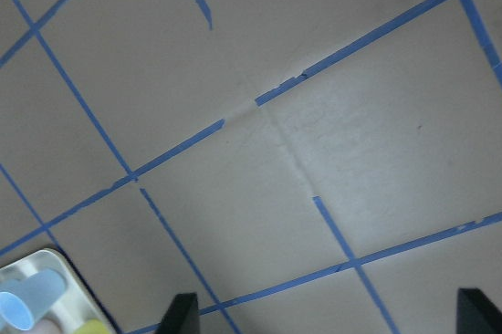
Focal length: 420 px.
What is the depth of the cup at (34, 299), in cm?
69.3
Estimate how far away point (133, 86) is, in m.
0.561
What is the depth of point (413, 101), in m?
0.452
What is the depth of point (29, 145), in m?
0.665
